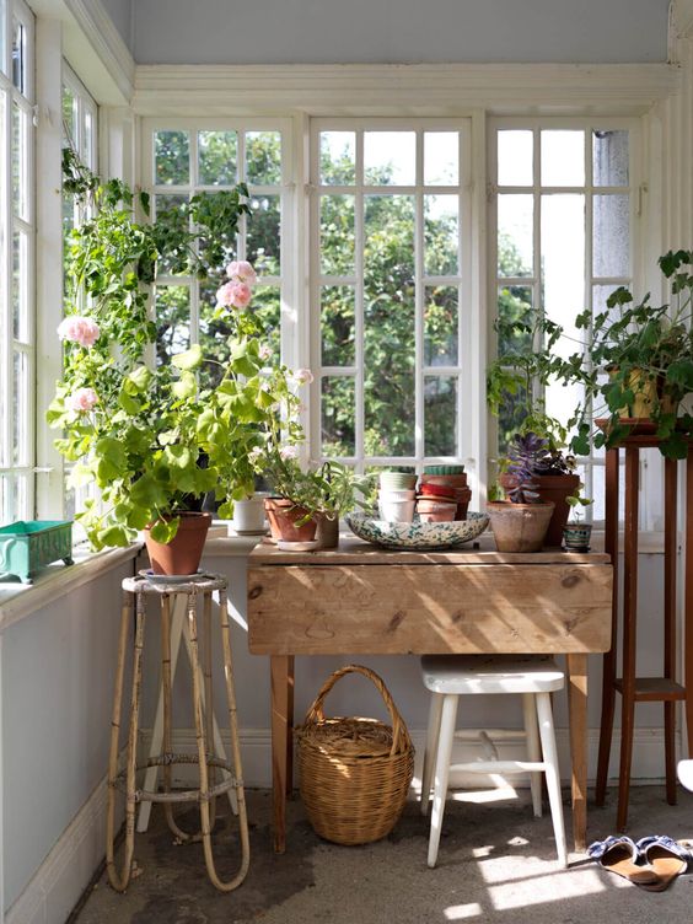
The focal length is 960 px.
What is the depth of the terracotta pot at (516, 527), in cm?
279.9
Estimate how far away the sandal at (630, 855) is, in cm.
269.1
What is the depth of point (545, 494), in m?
2.984
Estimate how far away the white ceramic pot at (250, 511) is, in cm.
332.0
